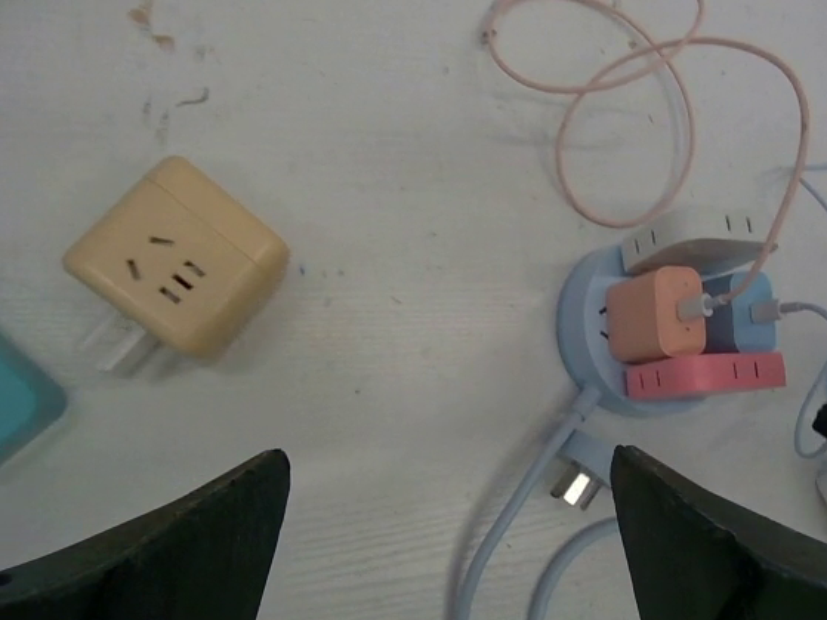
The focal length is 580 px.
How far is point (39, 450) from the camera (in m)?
0.233
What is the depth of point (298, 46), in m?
0.281
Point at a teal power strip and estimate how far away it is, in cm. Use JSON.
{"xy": [31, 398], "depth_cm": 20.8}
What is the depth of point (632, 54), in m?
0.355
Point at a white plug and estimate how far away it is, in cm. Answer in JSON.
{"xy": [712, 240], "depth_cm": 26.2}
